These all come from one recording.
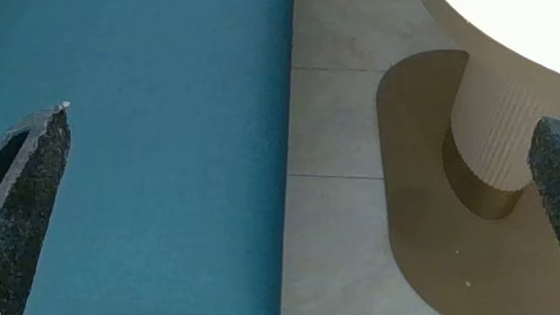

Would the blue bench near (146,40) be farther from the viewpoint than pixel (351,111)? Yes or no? no
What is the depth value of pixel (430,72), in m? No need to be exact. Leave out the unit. 1.41
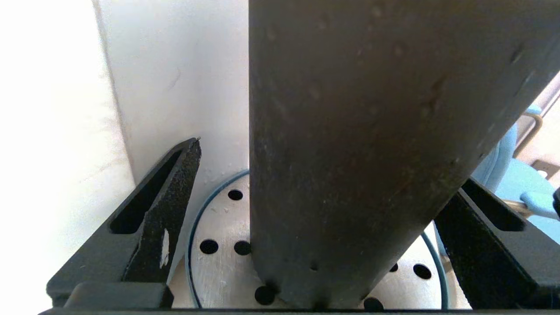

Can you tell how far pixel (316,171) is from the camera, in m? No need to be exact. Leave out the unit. 0.07
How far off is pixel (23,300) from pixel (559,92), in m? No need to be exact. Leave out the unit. 1.36
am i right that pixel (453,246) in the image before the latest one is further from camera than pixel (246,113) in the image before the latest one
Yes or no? yes
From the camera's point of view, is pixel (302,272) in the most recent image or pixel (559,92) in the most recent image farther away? pixel (559,92) in the most recent image
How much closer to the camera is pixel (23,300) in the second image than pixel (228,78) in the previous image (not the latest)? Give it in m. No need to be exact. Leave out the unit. 0.64
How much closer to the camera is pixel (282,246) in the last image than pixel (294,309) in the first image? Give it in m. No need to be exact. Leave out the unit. 0.94
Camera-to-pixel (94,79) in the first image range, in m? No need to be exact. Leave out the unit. 0.75
